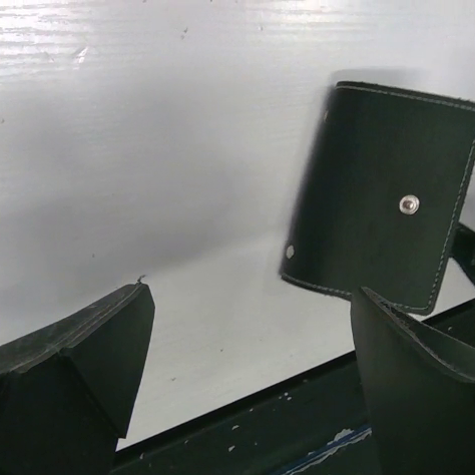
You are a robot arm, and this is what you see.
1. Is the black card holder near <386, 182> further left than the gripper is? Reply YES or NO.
NO
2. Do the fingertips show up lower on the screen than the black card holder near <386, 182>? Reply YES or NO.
YES.
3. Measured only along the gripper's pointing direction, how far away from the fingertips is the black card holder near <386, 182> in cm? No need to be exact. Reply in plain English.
The axial distance from the jaws to the black card holder near <386, 182> is 7 cm.
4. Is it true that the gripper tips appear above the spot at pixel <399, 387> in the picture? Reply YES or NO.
YES.
